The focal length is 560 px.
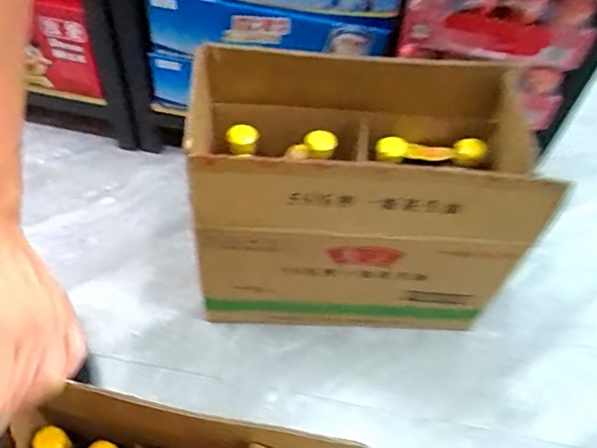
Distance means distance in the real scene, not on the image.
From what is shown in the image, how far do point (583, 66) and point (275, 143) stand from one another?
48.8 cm

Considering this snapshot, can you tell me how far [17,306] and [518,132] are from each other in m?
0.829

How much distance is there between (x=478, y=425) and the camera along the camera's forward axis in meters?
0.888

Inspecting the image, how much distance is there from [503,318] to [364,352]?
26.6cm

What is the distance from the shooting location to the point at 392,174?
2.275 ft

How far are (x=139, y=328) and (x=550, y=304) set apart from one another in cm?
74.7

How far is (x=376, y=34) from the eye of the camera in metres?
0.896

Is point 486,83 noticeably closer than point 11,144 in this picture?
No

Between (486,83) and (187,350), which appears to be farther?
(187,350)

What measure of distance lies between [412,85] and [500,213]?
0.259 m

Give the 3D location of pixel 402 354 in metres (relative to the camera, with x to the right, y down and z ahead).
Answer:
(0.177, 0.224, 0.953)

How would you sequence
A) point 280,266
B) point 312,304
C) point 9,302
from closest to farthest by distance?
point 9,302 < point 280,266 < point 312,304

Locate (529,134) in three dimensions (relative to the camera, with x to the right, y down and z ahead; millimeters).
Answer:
(389, -149, 935)

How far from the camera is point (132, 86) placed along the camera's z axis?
1052mm

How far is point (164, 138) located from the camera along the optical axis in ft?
3.715

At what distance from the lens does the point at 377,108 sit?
904 millimetres

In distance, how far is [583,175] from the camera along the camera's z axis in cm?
119.8

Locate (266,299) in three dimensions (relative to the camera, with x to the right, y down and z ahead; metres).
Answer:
(-0.052, 0.125, 0.917)

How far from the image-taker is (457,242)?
767 millimetres

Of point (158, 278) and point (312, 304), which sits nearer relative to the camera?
point (312, 304)

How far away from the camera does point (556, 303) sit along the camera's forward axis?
3.412ft

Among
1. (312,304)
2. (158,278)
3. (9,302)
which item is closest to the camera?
(9,302)

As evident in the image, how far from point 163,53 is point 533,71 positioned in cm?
61.7
